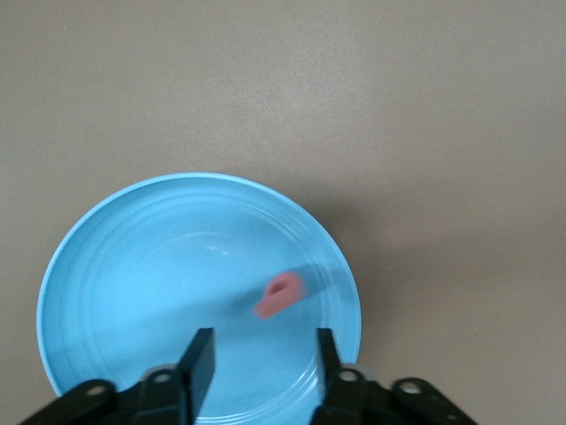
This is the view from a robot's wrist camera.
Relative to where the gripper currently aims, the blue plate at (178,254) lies 2.4 inches left and 1.3 inches up.
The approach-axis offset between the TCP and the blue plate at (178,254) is 2.5 inches.
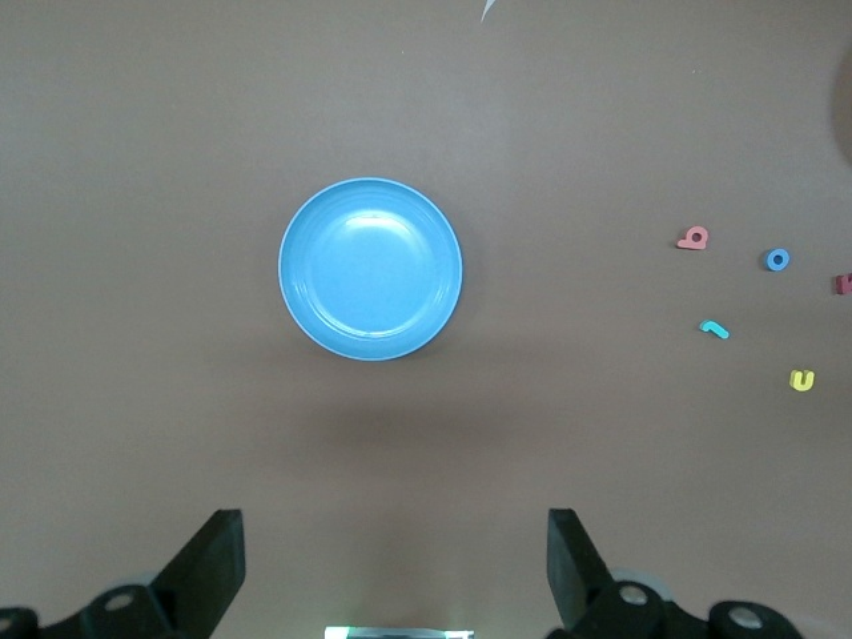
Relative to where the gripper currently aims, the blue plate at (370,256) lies 2.2 inches left and 4.0 inches up.
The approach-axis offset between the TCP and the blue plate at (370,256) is 16.4 inches.
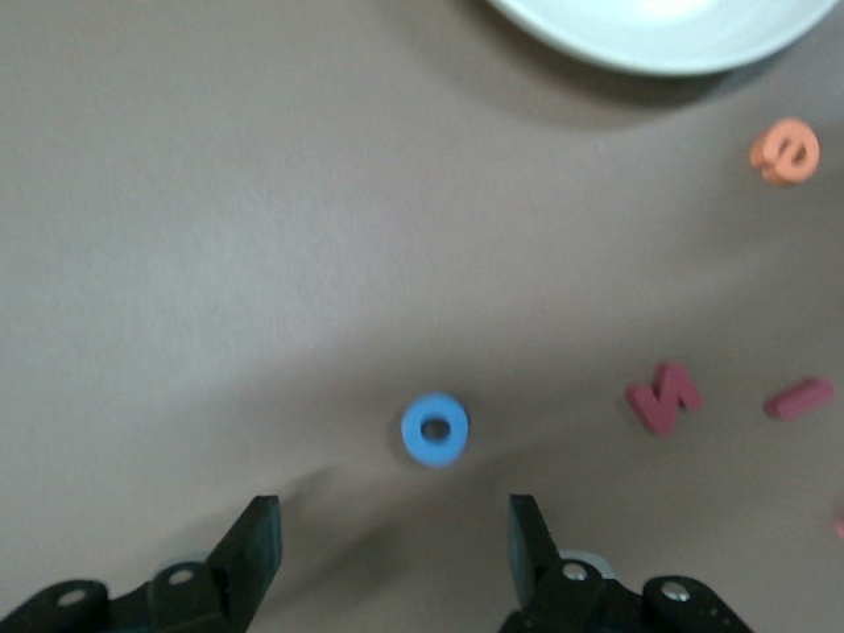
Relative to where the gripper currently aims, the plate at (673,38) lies 4.2 inches right and 6.7 inches up.
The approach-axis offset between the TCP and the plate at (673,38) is 2.0 inches.
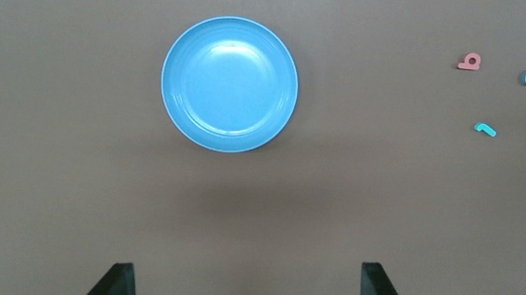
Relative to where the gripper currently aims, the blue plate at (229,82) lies 2.2 inches left and 3.6 inches up.
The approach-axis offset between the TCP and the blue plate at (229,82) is 16.5 inches.
